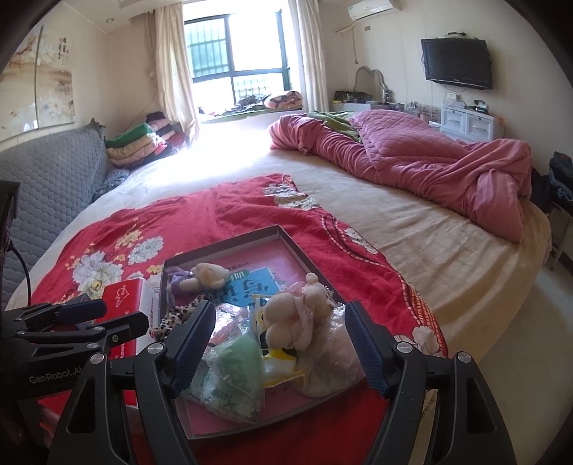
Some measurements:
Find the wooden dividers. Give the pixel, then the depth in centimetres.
I can't see the wooden dividers here.
Where in the image can you see the leopard scrunchie?
179,315
In this image, is the point at 274,397 over 30 centimeters away from the camera? Return a boolean.
false
Estimate the camera's range to the point at 308,225. Round it.
Approximately 43 centimeters.
